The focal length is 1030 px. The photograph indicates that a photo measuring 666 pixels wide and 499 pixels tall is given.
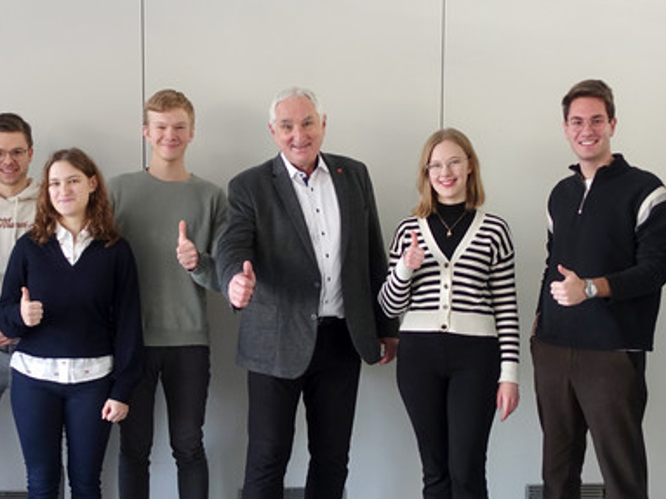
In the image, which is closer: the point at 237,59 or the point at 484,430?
the point at 484,430

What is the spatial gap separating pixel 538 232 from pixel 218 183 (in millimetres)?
1405

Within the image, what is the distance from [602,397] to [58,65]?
2539mm

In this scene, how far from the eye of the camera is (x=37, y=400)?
3525 millimetres

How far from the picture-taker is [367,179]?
3.91m

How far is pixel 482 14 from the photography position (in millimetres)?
4579

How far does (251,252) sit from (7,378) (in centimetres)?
111

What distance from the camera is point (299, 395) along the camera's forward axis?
382cm

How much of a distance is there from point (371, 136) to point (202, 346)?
121cm

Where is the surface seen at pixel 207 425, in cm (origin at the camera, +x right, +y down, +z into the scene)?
(-54, 76, 440)

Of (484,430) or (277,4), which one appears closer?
(484,430)

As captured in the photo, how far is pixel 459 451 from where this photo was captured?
3.62 m

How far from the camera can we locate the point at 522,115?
460 cm

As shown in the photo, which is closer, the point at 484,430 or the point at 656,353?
the point at 484,430

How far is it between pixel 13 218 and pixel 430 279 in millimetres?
1596

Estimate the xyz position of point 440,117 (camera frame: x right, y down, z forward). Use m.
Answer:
(0.45, -0.55, 4.55)

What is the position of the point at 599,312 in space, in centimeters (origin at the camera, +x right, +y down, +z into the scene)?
(90, 22, 362)

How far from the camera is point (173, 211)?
4006 millimetres

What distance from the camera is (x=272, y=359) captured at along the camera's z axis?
144 inches

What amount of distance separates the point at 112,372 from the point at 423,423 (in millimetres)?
1123

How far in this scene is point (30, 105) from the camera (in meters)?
4.32
